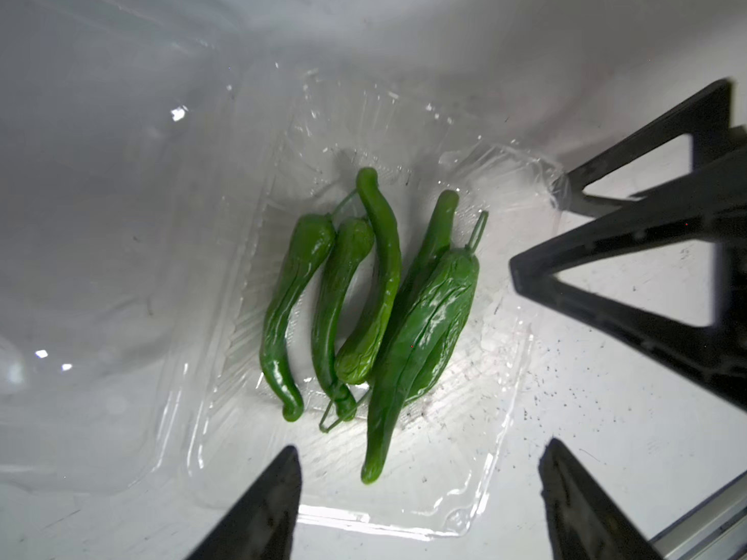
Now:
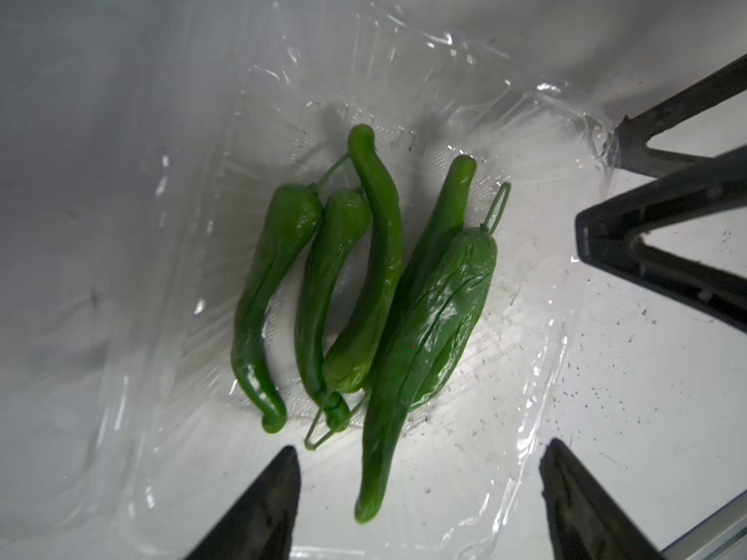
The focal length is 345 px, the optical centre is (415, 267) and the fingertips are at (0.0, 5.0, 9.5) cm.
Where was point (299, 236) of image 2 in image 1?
[316, 255]
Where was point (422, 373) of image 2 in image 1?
[416, 368]
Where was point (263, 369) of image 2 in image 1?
[285, 366]
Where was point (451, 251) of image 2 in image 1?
[440, 266]
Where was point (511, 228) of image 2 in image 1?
[493, 248]
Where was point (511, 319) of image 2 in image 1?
[495, 326]
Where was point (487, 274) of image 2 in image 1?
[469, 285]
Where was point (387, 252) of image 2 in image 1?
[388, 268]
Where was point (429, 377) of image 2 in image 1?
[423, 373]
